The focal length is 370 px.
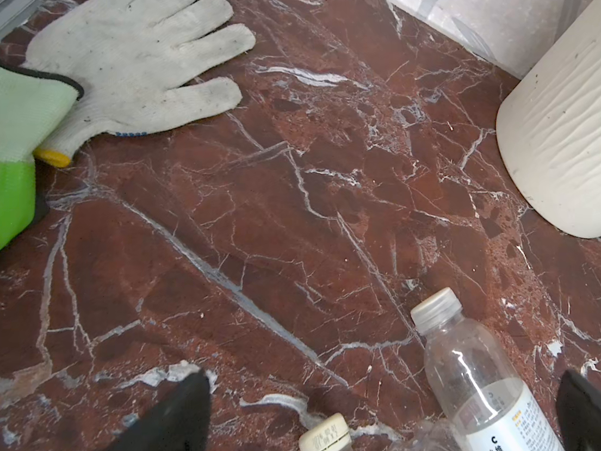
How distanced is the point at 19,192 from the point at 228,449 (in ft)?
0.654

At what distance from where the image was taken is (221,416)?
27.1cm

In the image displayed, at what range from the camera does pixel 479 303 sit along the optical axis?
34.1cm

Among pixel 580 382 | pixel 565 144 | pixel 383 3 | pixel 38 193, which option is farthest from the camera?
pixel 383 3

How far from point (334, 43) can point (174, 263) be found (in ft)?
0.928

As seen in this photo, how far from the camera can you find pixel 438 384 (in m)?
0.284

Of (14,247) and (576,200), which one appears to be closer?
(14,247)

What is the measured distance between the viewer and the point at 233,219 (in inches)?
12.50

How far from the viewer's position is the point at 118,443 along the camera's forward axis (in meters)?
0.084

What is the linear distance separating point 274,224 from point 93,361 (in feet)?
0.458

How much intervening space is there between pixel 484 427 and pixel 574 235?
291mm

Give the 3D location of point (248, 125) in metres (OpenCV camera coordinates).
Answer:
(-0.045, -0.087, 0.350)

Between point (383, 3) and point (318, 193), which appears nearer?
point (318, 193)

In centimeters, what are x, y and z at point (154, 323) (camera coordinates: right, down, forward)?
(-9.3, 5.9, 28.2)

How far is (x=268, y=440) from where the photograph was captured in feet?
0.890

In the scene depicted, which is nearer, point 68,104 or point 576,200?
point 68,104

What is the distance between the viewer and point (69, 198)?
0.297 meters

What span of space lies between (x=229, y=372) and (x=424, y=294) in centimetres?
17.1

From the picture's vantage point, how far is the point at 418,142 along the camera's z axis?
1.291ft

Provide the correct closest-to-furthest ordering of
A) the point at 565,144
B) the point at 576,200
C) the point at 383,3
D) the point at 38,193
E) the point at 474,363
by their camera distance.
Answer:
the point at 474,363 < the point at 38,193 < the point at 565,144 < the point at 576,200 < the point at 383,3

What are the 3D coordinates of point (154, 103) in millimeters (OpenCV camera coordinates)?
(-115, -96, 327)

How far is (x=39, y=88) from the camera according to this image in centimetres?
28.7

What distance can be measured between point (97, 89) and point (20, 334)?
0.544 feet
